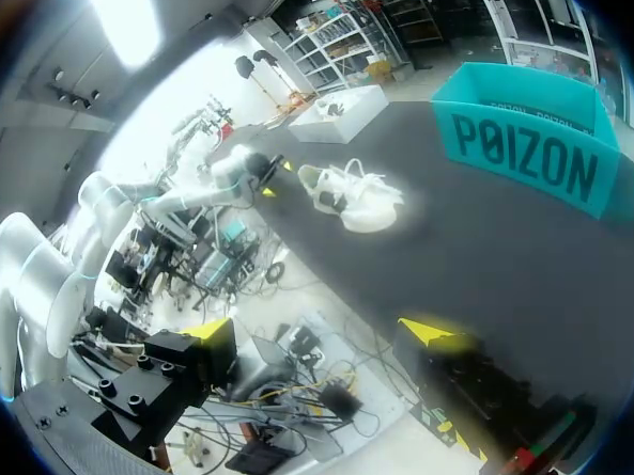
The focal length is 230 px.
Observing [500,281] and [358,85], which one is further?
[358,85]

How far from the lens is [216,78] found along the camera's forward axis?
3.506 m

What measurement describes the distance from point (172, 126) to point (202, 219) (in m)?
1.287

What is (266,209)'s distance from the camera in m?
0.807

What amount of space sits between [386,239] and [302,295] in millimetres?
1171

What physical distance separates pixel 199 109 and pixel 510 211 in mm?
2011

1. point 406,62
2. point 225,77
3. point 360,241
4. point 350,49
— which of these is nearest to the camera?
point 360,241

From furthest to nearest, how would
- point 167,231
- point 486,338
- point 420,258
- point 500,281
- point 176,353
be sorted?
point 167,231 → point 420,258 → point 500,281 → point 486,338 → point 176,353

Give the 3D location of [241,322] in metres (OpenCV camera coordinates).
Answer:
(-0.630, 0.706, 1.703)

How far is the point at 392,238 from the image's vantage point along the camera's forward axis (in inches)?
16.91

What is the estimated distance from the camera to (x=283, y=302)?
1.571 metres

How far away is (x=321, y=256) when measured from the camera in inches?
20.37

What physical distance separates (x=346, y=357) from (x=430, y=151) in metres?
0.938

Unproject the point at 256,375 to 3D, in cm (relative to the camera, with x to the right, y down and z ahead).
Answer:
(-30.3, 68.2, 93.9)

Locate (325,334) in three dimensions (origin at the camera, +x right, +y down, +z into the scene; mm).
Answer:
(44, 506, 1100)

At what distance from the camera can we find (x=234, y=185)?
2.672 feet

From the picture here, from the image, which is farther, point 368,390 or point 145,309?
point 145,309

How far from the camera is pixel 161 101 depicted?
3.060 metres

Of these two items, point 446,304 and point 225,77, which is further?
point 225,77

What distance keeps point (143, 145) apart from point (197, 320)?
359.1 centimetres

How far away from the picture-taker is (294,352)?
1100 millimetres

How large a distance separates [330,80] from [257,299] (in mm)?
5050

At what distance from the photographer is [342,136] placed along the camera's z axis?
734 millimetres
